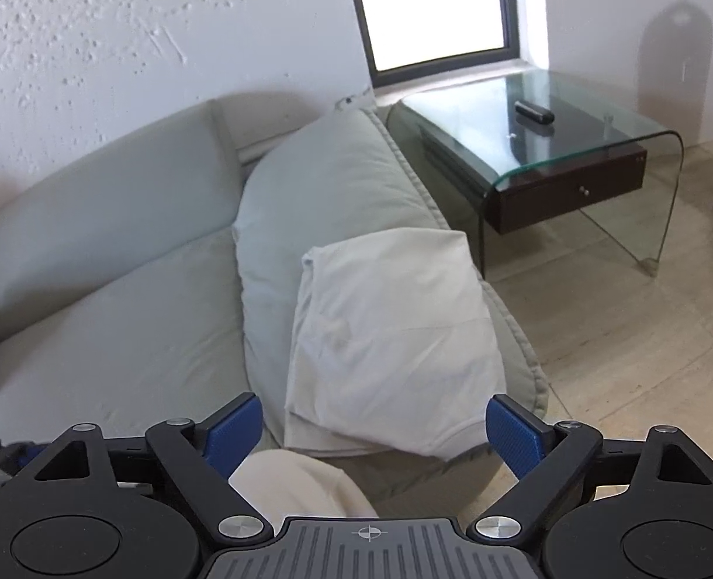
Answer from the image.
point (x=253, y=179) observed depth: 85 cm
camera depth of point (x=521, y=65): 102 cm
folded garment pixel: (x=394, y=343)
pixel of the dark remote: (x=535, y=112)
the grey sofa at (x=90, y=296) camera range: 83 cm
